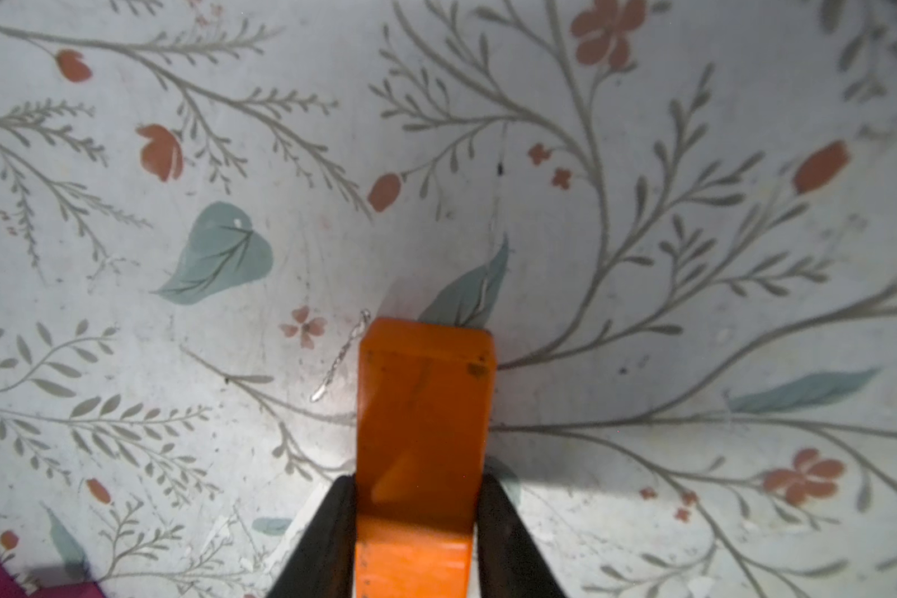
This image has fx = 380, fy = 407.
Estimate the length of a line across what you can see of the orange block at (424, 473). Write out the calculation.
Actual size ≈ 2.8 cm
Opposite edges: (357, 470), (481, 476)
Size in the image = √((481 − 357)² + (476 − 470)²) = 124 px
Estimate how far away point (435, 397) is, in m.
0.079
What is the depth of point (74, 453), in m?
0.117
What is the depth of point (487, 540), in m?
0.076
